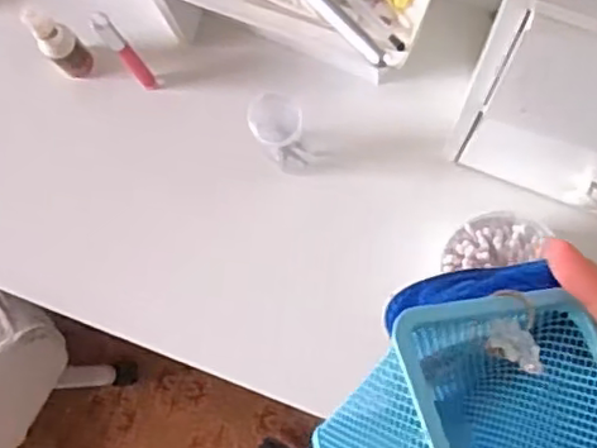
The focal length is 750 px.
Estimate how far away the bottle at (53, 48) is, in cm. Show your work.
Edge pixels: (26, 10), (88, 76)
Physical size ≈ 7.7 cm
Size in pixels = sqrt((88 - 26)^2 + (76 - 10)^2) = 91 px
Depth = focal length * physical size / size in pixels = 750 * 7.7 / 91 = 63.5 cm
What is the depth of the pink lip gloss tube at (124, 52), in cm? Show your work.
Edge pixels: (92, 15), (154, 89)
Physical size ≈ 7.9 cm
Size in pixels = sqrt((154 - 92)^2 + (89 - 15)^2) = 97 px
Depth = focal length * physical size / size in pixels = 750 * 7.9 / 97 = 61.1 cm
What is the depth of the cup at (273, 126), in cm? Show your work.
Edge pixels: (281, 95), (281, 167)
Physical size ≈ 6.0 cm
Size in pixels = 167 - 95 = 72 px
Depth = focal length * physical size / size in pixels = 750 * 6.0 / 72 = 62.5 cm
